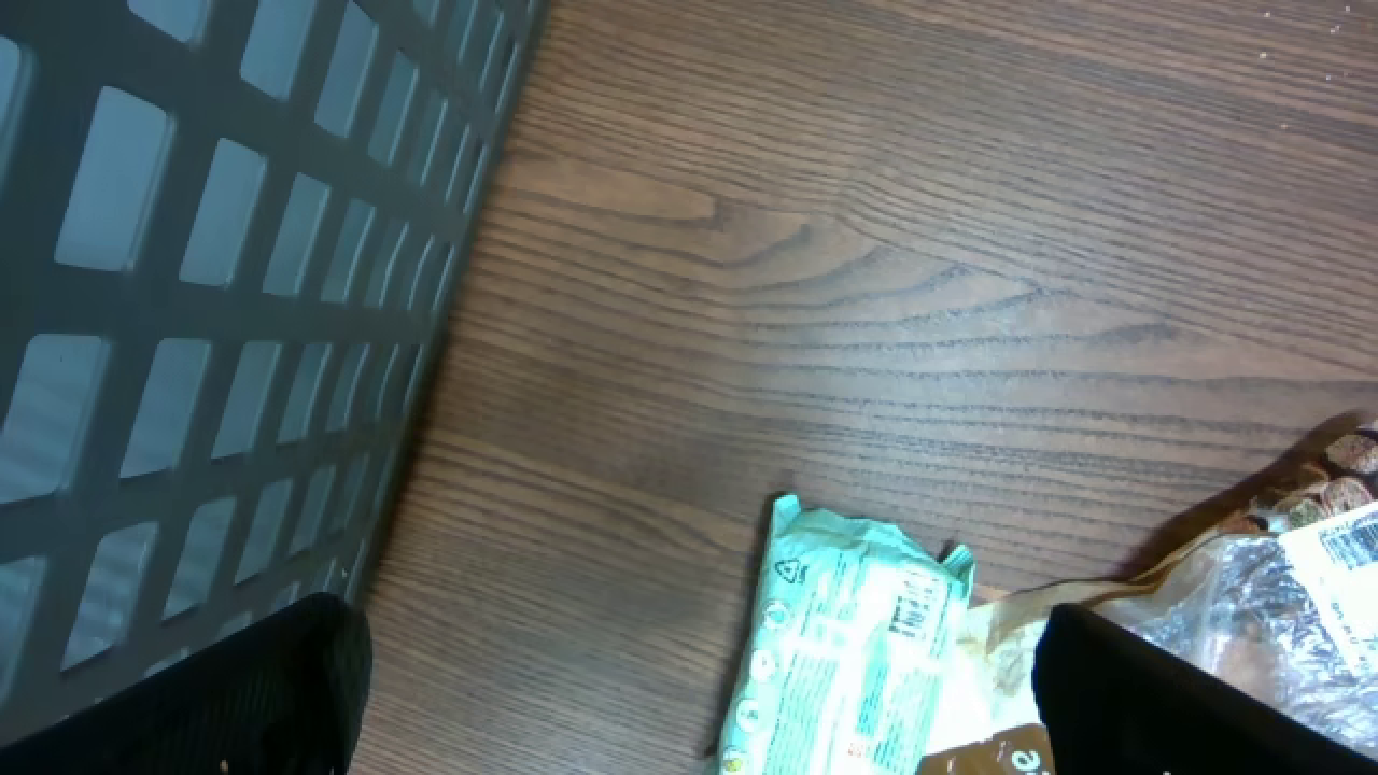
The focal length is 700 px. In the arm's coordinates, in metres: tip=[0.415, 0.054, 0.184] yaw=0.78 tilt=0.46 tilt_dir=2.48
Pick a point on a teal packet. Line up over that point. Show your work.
Teal packet: pixel (858, 599)
Spot straight below the gripper: (718, 473)
Offset right in the picture: about 0.053 m
Offset up in the picture: about -0.043 m
Picture right, in the arm's axes = (cos(yaw), sin(yaw)) = (cos(0.78), sin(0.78)) = (0.711, 0.703)
Picture up, in the arm's axes = (-sin(yaw), cos(yaw)) = (-0.703, 0.711)
Move = offset right * picture right + offset up * picture up = 0.053 * (0.711, 0.703) + (-0.043) * (-0.703, 0.711) = (0.068, 0.007) m
New position = tip + move = (0.415, 0.054) + (0.068, 0.007) = (0.483, 0.061) m
Distance to move = sqrt(0.068^2 + 0.007^2) = 0.068 m
Already lined up (within 0.02 m)? 0.068 >= 0.02, so no
